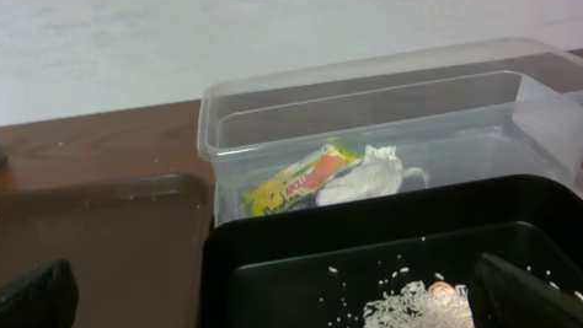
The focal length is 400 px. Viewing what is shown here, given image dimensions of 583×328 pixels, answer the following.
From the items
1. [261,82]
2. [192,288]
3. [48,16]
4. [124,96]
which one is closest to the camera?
[192,288]

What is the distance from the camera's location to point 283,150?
290mm

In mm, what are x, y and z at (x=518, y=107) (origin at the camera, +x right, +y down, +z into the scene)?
(165, -42, 299)

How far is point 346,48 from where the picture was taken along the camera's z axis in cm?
59.5

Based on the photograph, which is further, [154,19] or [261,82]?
[154,19]

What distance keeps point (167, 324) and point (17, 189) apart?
299 mm

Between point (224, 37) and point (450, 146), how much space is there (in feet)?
1.208

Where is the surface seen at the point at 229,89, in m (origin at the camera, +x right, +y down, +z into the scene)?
(-0.060, -0.072, 0.377)

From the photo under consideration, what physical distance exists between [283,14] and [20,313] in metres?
0.541

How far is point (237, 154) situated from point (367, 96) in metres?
0.178

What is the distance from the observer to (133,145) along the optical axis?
51.3 cm

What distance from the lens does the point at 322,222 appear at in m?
0.314

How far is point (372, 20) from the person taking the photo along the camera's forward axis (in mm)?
576

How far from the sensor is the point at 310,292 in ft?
0.977

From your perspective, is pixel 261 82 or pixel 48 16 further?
pixel 48 16

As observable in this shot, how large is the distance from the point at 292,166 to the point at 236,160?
47 millimetres

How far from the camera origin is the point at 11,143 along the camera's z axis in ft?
1.808

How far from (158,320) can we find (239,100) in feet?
0.668

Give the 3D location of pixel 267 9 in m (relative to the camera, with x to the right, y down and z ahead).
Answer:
(-0.034, -0.218, 0.551)

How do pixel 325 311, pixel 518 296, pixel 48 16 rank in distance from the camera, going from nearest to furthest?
1. pixel 518 296
2. pixel 325 311
3. pixel 48 16

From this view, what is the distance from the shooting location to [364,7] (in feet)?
1.856

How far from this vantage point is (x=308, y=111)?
1.304ft

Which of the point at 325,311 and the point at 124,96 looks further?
the point at 124,96
